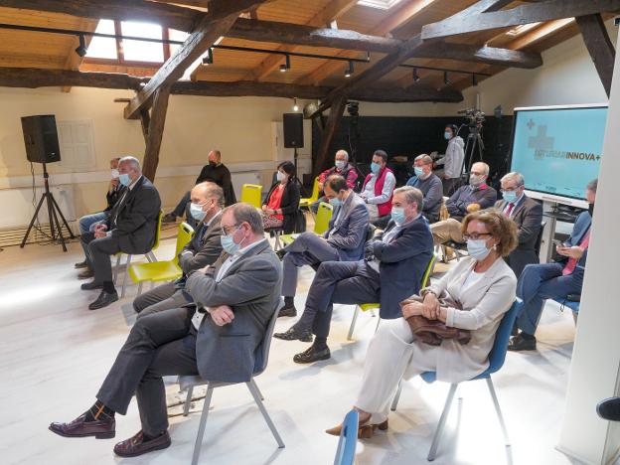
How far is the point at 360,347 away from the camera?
3361mm

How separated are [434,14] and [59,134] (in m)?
5.62

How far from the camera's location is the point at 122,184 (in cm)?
448

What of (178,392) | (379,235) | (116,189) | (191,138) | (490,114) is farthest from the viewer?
(490,114)

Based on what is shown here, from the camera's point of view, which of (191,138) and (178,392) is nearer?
(178,392)

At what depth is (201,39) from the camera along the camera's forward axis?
16.5 feet

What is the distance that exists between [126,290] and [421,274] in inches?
117

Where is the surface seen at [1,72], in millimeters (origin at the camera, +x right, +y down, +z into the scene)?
(-3813, -1983, 5785)

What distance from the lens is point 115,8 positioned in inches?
184

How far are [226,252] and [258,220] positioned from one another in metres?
0.38

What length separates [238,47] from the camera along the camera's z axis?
21.3 ft

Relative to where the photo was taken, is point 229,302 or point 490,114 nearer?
point 229,302

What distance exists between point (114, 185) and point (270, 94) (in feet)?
12.7

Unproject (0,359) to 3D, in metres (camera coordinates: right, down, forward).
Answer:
(-2.15, 0.88, 3.25)

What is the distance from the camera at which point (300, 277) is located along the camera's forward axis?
4.91 metres

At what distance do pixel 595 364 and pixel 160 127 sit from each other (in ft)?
19.6

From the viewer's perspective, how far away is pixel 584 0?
4711mm

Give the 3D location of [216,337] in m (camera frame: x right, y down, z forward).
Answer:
(-0.42, 0.46, 2.07)

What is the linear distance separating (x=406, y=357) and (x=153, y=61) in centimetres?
648

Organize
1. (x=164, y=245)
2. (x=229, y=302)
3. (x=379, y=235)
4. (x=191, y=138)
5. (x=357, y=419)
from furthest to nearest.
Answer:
(x=191, y=138) > (x=164, y=245) > (x=379, y=235) > (x=229, y=302) > (x=357, y=419)

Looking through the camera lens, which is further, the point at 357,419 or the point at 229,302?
the point at 229,302

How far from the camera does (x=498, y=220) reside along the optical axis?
7.38 ft

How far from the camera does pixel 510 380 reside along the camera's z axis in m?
2.91
